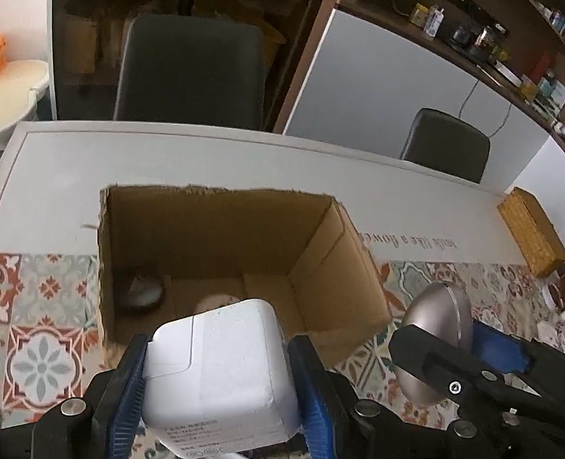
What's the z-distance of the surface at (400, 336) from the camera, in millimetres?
About 135 mm
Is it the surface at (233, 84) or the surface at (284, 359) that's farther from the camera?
The surface at (233, 84)
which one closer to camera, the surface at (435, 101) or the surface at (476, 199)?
The surface at (476, 199)
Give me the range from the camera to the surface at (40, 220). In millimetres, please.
About 375 mm
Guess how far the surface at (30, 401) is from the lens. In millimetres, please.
About 242 mm
